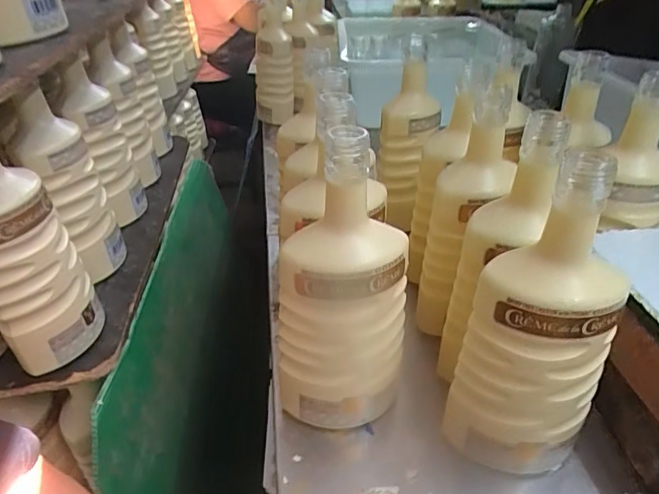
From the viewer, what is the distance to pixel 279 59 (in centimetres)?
80.9

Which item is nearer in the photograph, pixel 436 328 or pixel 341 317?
pixel 341 317

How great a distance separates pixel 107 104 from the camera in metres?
0.59

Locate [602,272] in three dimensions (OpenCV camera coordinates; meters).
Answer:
(0.174, 0.016, 0.317)

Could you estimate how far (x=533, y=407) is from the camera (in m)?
0.36

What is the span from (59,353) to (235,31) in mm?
823

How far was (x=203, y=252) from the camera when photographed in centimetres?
80.9

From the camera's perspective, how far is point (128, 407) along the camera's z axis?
515mm

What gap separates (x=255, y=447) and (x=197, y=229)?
0.35 m

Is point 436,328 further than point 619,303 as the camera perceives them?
Yes

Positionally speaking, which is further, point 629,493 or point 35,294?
point 35,294

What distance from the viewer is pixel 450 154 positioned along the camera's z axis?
0.49 m

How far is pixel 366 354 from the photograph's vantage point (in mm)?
390

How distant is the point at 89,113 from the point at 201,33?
685 millimetres

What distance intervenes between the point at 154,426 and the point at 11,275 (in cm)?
24.7

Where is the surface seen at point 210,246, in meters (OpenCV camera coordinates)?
(-0.202, -0.002, 0.844)

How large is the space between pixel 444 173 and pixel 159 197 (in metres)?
0.46

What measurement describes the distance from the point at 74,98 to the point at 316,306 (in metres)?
0.41

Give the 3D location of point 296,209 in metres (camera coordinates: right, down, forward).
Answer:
(-0.029, -0.032, 0.426)

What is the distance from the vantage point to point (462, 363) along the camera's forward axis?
1.273 feet

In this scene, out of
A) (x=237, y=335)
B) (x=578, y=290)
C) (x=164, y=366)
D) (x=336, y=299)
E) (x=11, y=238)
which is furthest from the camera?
(x=237, y=335)

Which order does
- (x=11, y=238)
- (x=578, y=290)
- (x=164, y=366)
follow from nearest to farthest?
(x=578, y=290)
(x=11, y=238)
(x=164, y=366)

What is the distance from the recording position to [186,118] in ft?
3.95
